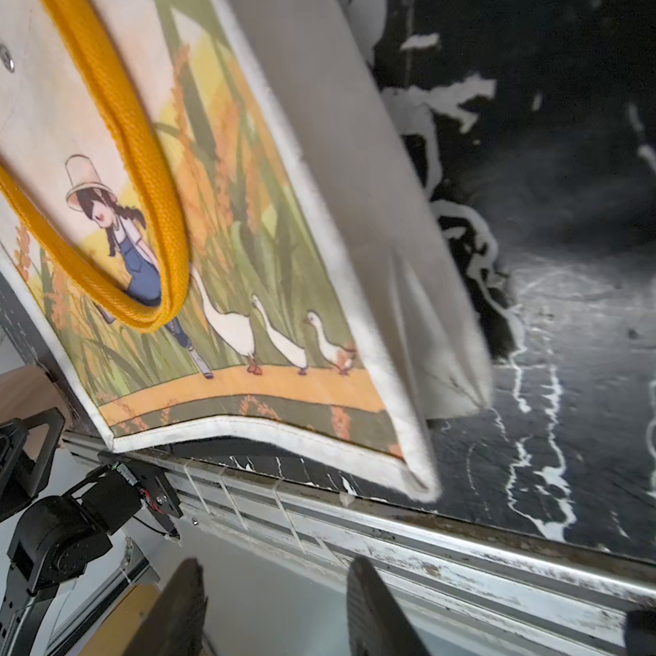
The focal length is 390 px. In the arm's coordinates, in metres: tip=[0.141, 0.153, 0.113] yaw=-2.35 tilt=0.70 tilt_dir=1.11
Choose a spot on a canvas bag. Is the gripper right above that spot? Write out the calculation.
Canvas bag: at (314, 343)
Where the gripper would land: (393, 422)
Offset right in the image ≈ -0.038 m
Offset up in the image ≈ 0.009 m
Image right, in the arm's axes = (cos(yaw), sin(yaw)) = (cos(-2.35), sin(-2.35)) = (-0.703, -0.711)
Image up, in the arm's axes = (-sin(yaw), cos(yaw)) = (0.711, -0.703)
Move = offset right × image right + offset up × image up = -0.038 × (-0.703, -0.711) + 0.009 × (0.711, -0.703) = (0.033, 0.021) m
Goal = tip + move = (0.141, 0.153) + (0.033, 0.021) = (0.174, 0.174) m
Distance to move = √(0.033² + 0.021²) = 0.039 m
Lined up (within 0.02 m)? 0.039 ≥ 0.02, so no
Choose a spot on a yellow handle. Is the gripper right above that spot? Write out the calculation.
Yellow handle: at (78, 22)
Where the gripper would land: (393, 422)
Offset right in the image ≈ -0.128 m
Offset up in the image ≈ 0.098 m
Image right, in the arm's axes = (cos(yaw), sin(yaw)) = (cos(-2.35), sin(-2.35)) = (-0.703, -0.711)
Image up, in the arm's axes = (-sin(yaw), cos(yaw)) = (0.711, -0.703)
Move = offset right × image right + offset up × image up = -0.128 × (-0.703, -0.711) + 0.098 × (0.711, -0.703) = (0.160, 0.022) m
Goal = tip + move = (0.141, 0.153) + (0.160, 0.022) = (0.301, 0.175) m
Distance to move = √(0.160² + 0.022²) = 0.162 m
Lined up (within 0.02 m)? 0.162 ≥ 0.02, so no
